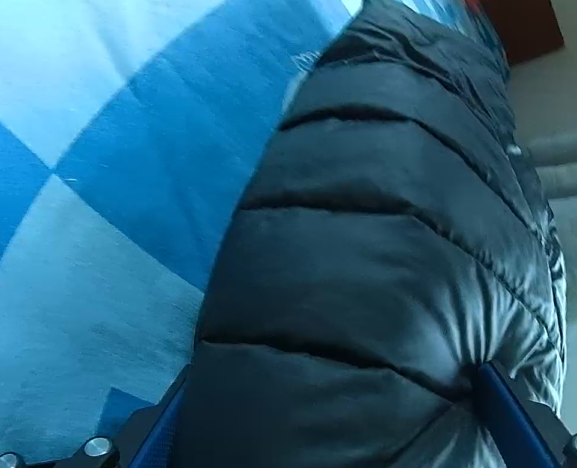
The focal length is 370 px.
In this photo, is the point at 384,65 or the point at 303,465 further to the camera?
the point at 384,65

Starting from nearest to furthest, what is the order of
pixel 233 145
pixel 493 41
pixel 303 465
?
pixel 303 465
pixel 233 145
pixel 493 41

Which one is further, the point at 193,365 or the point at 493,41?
the point at 493,41

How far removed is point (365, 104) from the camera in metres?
0.135

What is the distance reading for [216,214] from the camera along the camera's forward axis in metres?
0.129

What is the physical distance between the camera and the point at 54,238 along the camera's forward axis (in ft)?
0.276

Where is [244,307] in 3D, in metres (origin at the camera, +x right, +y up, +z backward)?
(-0.013, -0.021, -0.104)

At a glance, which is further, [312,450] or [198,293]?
[198,293]

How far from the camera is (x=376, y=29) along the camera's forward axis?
6.62 inches

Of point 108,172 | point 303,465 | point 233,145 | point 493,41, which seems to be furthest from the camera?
point 493,41

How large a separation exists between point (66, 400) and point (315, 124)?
127 mm

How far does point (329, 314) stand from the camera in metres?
0.094

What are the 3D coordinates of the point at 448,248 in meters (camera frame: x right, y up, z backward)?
(0.048, -0.004, -0.104)

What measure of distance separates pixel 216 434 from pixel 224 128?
4.21 inches

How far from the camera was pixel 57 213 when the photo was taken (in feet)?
0.281

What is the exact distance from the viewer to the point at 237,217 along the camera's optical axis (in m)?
0.127

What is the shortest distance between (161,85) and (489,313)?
0.135 meters

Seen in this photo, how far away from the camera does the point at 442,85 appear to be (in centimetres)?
15.2

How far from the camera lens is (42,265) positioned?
0.080m

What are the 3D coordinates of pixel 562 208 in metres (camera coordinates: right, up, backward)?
(0.616, 0.074, -0.666)

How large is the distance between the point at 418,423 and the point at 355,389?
0.068 ft

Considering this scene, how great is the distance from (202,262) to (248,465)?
0.219 feet

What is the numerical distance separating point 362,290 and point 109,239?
0.240 ft
